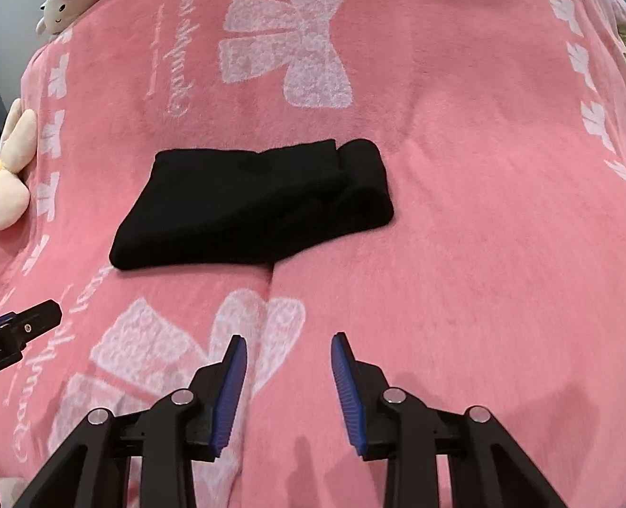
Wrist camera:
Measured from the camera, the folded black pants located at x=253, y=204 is 275 millimetres away.
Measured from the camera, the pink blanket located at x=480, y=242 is 226 millimetres away.
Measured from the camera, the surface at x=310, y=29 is 374 millimetres away.
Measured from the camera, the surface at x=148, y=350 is 222 millimetres away.
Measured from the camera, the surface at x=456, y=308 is 191 millimetres away.
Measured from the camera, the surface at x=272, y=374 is 205 millimetres away.
